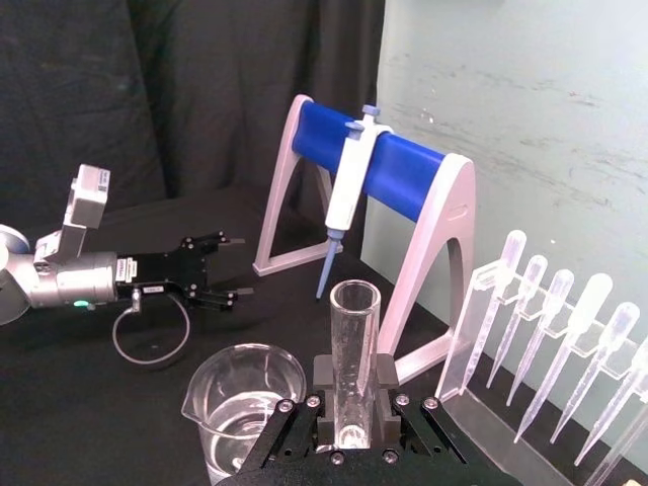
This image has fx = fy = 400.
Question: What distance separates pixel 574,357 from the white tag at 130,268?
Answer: About 77.3 cm

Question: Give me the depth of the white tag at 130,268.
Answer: About 44.4 cm

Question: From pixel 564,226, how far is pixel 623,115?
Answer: About 19.3 cm

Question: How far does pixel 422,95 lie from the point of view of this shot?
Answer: About 84.9 cm

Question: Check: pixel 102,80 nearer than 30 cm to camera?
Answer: No

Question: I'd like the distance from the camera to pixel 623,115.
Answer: About 57.3 cm

